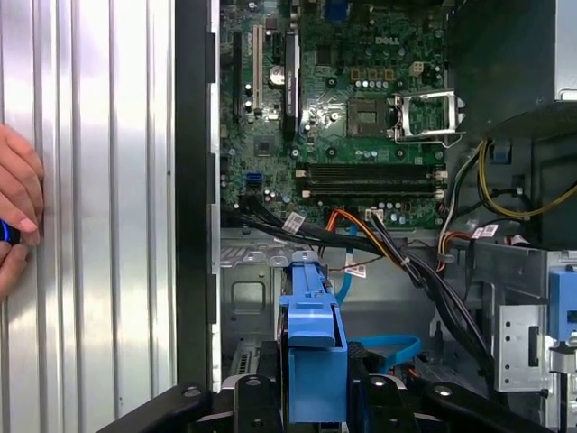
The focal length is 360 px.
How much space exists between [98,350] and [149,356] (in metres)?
0.056

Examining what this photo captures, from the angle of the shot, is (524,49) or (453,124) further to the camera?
(453,124)

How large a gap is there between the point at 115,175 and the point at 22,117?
4.57 inches

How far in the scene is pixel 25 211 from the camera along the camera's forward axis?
35.3 cm

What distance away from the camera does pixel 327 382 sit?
0.128 meters

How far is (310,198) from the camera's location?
1.237ft

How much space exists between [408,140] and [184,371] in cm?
31.2

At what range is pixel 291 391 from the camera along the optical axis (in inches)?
5.00

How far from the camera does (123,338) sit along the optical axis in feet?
1.287

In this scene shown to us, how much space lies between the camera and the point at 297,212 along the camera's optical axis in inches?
14.88

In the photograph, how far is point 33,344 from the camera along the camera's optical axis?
1.271ft

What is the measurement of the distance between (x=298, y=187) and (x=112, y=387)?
0.301 m

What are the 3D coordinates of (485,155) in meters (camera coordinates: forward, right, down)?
(0.373, 0.209, -0.068)

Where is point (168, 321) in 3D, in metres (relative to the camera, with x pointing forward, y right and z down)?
(0.394, -0.131, 0.112)

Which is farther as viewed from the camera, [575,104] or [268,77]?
[268,77]

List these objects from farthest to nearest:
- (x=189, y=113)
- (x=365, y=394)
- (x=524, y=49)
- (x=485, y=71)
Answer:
(x=485, y=71), (x=524, y=49), (x=189, y=113), (x=365, y=394)

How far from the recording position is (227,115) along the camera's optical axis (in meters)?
0.374
